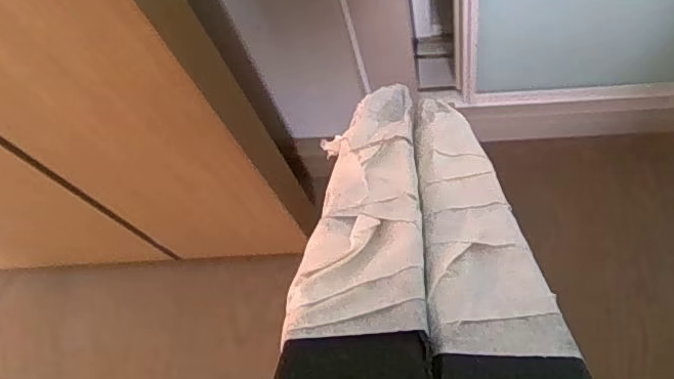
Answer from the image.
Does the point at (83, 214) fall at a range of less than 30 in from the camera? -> yes
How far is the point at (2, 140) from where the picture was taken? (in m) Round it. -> I'd estimate 0.47 m.
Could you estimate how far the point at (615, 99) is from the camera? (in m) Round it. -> I'd say 0.72 m.
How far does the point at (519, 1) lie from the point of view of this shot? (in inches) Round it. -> Approximately 22 in.
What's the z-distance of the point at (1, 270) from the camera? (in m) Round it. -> Close to 0.80 m.
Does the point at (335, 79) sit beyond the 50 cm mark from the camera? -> yes
